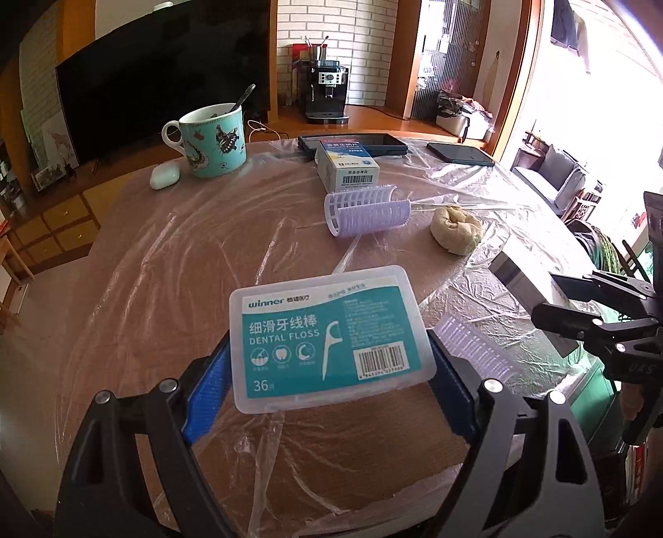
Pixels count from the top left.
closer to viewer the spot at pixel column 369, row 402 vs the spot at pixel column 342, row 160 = The spot at pixel column 369, row 402.
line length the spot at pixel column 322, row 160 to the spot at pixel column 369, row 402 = 243 millimetres.
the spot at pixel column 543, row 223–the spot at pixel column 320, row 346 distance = 405 millimetres.
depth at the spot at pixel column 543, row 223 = 289 millimetres.
